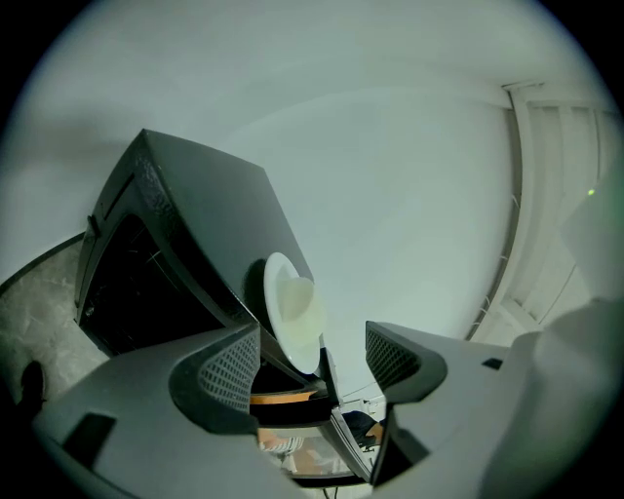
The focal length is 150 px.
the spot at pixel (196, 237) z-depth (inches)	2.9
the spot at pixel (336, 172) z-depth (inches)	20.0
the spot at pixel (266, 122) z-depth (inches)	15.5
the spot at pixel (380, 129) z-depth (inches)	17.6
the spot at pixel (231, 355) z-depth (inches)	2.6
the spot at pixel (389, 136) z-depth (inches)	18.3
